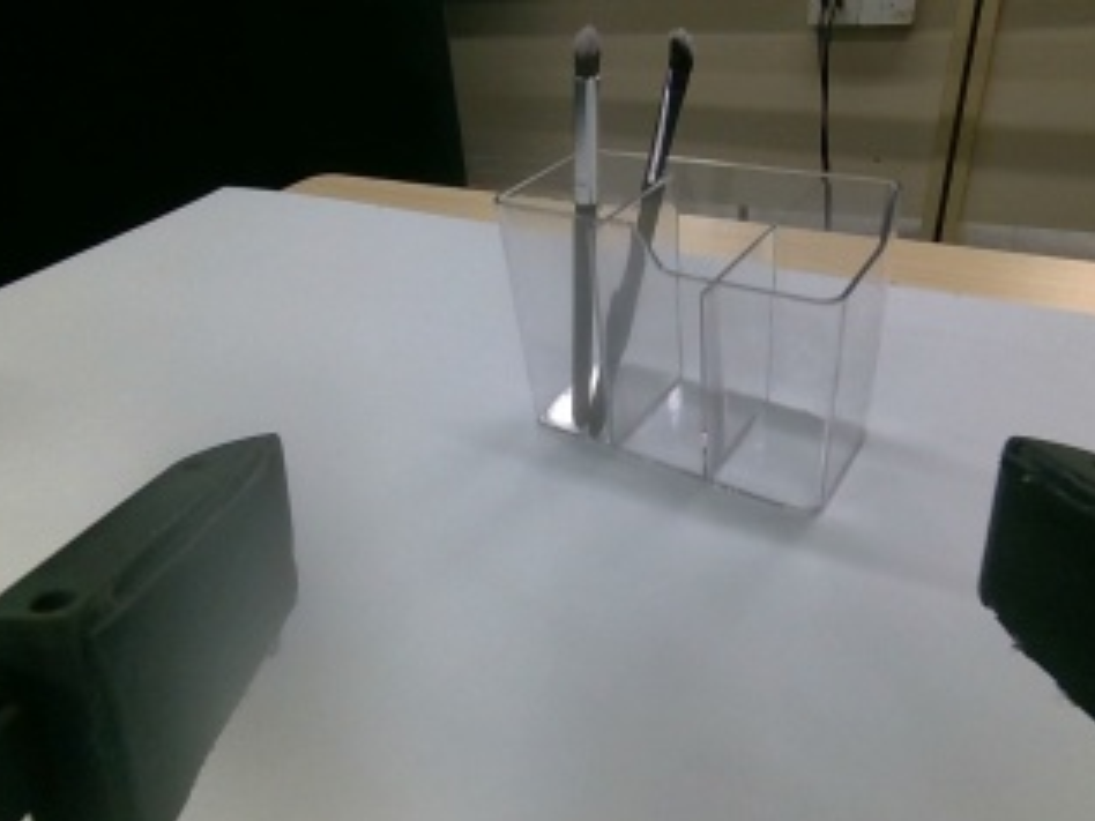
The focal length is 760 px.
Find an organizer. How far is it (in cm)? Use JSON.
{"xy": [701, 285], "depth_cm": 23.4}
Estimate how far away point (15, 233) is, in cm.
87.2
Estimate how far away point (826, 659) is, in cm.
21.7
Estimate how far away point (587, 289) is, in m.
0.261
